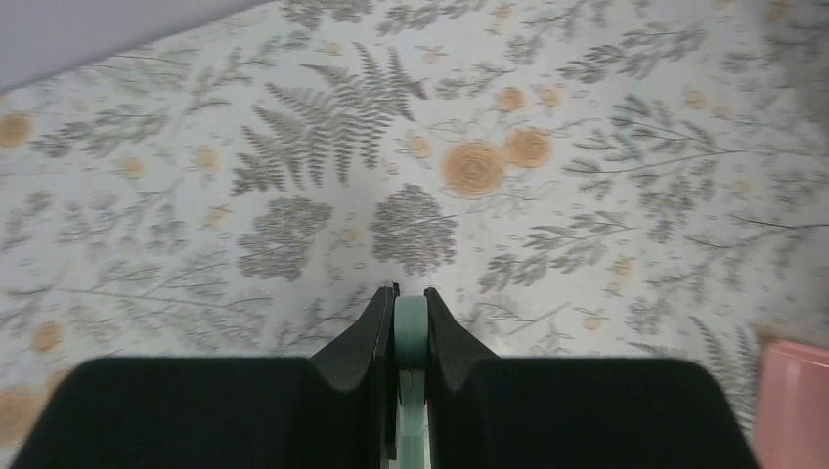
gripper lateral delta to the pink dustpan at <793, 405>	231 millimeters right
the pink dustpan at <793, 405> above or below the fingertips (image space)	below
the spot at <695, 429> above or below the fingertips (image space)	below
